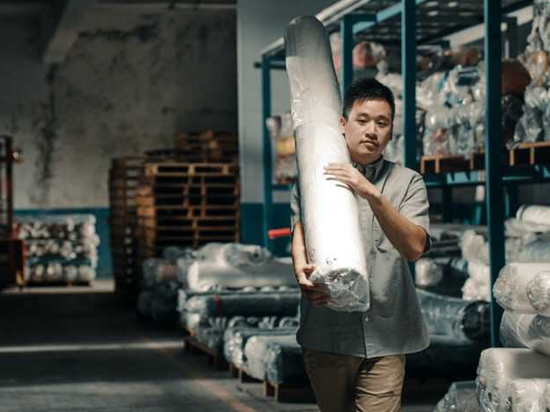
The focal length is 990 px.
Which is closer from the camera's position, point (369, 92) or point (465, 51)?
point (369, 92)

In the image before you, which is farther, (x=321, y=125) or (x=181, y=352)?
(x=181, y=352)

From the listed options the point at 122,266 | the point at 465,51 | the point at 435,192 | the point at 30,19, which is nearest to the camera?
the point at 465,51

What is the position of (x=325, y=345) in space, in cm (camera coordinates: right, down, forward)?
(17, 47, 334)

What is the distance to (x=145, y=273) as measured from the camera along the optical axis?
507 inches

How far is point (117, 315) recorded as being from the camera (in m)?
13.8

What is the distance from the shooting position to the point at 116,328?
40.0 ft

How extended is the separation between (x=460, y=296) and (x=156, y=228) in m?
6.62

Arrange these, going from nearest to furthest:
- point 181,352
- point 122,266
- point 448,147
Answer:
point 448,147, point 181,352, point 122,266

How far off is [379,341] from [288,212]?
9.85m

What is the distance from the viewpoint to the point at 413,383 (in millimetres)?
7154

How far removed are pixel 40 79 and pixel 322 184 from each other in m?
18.3

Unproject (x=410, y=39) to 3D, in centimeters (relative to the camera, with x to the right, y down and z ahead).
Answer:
(97, -119, 710)

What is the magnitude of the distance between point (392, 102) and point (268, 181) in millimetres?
9037

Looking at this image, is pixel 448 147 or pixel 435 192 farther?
pixel 435 192

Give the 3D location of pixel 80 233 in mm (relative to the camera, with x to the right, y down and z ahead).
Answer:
(-3685, 513, 18821)

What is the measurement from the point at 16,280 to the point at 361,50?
998 cm

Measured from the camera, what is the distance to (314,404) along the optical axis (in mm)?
7099

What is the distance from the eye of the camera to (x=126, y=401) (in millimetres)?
7348

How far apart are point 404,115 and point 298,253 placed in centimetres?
400

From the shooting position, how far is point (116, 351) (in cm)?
1012

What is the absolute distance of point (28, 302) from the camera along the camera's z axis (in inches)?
616

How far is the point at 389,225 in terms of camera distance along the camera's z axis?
3188 millimetres
